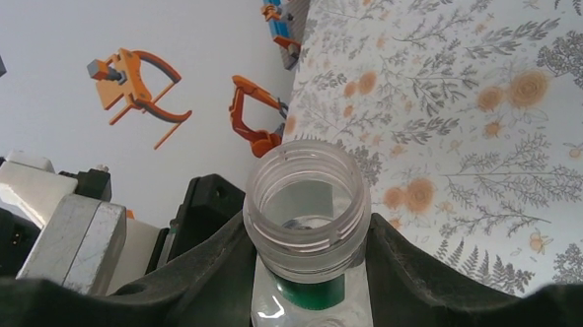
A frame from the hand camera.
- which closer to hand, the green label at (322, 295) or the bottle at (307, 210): the bottle
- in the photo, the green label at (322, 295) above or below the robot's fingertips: below
